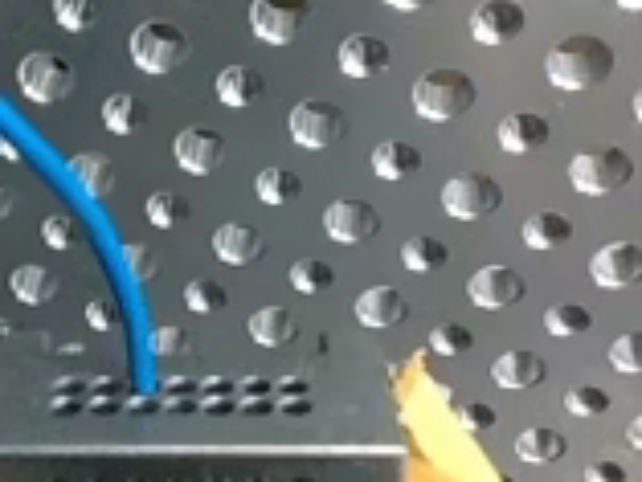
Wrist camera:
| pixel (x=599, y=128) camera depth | 0.20 metres |
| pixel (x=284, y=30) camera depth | 0.19 metres |
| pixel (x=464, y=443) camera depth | 0.13 metres |
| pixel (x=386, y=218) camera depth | 0.21 metres |
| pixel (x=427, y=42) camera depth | 0.19 metres |
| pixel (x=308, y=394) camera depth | 0.13 metres |
